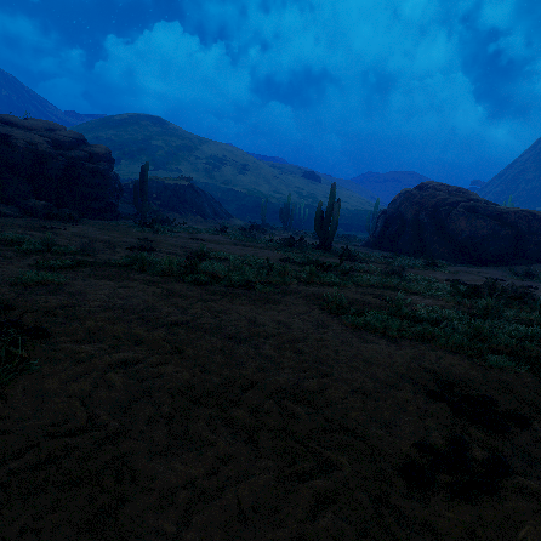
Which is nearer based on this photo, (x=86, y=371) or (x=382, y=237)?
(x=86, y=371)

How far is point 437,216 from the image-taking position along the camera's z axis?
76.3ft

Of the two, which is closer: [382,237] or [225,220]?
[382,237]

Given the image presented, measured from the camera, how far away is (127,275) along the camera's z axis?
716 cm

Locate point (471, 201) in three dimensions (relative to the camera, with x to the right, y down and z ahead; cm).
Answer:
(1162, -387, 2273)

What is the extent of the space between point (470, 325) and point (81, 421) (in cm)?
566

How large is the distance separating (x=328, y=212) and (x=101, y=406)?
15.8m

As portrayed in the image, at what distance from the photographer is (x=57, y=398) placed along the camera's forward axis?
2542mm

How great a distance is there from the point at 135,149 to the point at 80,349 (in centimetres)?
7502

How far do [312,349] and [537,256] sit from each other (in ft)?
69.3

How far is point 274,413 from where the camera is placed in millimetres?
2668

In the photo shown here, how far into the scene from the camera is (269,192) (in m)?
72.4

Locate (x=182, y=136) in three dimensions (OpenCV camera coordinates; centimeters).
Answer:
(-1777, -2681, 8331)

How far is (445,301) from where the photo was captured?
848cm

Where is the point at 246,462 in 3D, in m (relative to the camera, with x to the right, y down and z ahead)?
(-0.13, 1.10, 2.10)

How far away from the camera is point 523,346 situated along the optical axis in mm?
5307

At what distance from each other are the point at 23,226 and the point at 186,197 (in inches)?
959

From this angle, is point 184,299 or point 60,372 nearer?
point 60,372

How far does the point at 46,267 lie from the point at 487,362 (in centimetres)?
695

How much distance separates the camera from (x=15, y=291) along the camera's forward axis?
16.9ft

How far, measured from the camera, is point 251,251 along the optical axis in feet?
44.9

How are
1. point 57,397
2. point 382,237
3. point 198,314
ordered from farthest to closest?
point 382,237, point 198,314, point 57,397

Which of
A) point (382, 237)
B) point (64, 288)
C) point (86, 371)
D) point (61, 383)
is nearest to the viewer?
point (61, 383)
